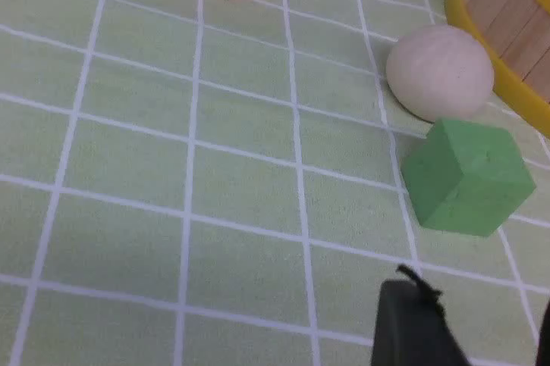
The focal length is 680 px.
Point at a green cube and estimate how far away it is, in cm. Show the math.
Location: (466, 177)
Edges: (400, 167), (534, 189)
Apparent span = sqrt((534 - 400)^2 + (189 - 167)^2) = 136 px
True span ≈ 5.6 cm
Distance from the camera = focal length * true span / apparent span = 680 * 5.6 / 136 = 28.0 cm
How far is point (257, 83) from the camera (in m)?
0.32
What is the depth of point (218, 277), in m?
0.24
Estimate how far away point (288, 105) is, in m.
0.32
